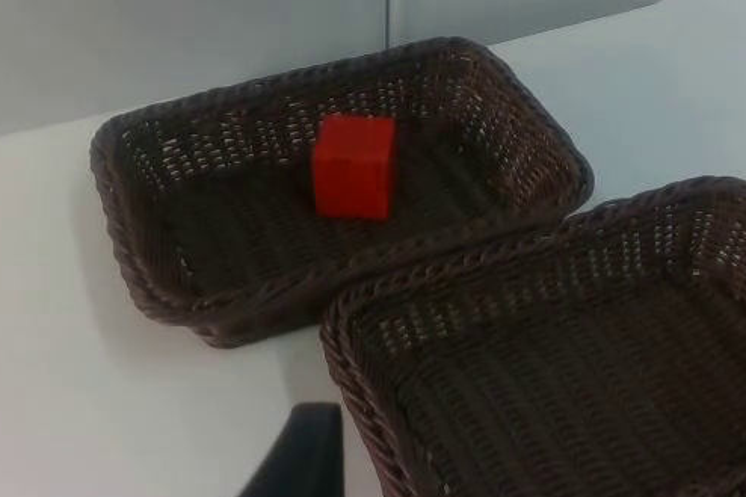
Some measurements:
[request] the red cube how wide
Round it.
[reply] Edge to edge, the red cube spans 5 cm.
